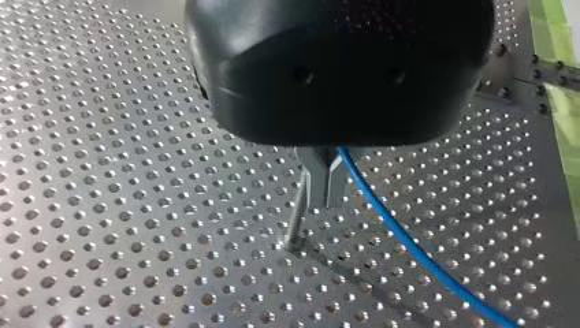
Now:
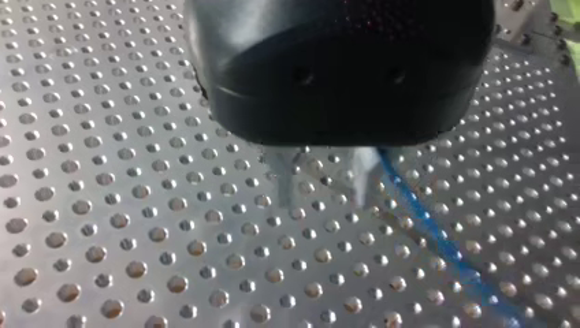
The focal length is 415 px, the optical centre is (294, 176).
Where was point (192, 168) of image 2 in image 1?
[220, 262]
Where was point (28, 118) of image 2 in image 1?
[86, 228]
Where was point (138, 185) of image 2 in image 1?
[179, 282]
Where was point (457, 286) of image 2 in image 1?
out of view
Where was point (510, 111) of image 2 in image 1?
[489, 171]
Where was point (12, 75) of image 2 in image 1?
[68, 188]
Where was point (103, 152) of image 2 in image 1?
[149, 254]
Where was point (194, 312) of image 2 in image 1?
out of view
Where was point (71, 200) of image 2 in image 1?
[130, 302]
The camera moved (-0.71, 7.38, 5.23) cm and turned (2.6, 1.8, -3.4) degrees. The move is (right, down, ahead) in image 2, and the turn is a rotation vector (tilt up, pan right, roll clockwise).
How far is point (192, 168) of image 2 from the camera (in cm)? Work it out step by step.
Match in image 1: (220, 262)
Lens distortion: small
With the camera's turn undone = (220, 262) rotated by (-2.6, -1.8, 3.4) degrees = (200, 277)
Disparity in y = 277 − 168 = 109 px
Pixels from centre = 277 − 176 = 101 px
Depth = (focal length × move down − pixels from centre × move ahead) ÷ disparity = (415 × 7.38 − 101 × 5.23) ÷ 109 = (3062.7 − 528.23) ÷ 109 = 2534.47 ÷ 109 = 23.3 cm
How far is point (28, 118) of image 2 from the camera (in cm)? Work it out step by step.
Match in image 1: (86, 228)
Lens distortion: small
With the camera's turn undone = (86, 228) rotated by (-2.6, -1.8, 3.4) degrees = (65, 235)
Disparity in y = 235 − 118 = 117 px
Pixels from centre = 235 − 176 = 59 px
Depth = (focal length × move down − pixels from centre × move ahead) ÷ disparity = (415 × 7.38 − 59 × 5.23) ÷ 117 = (3062.7 − 308.57) ÷ 117 = 2754.13 ÷ 117 = 23.5 cm
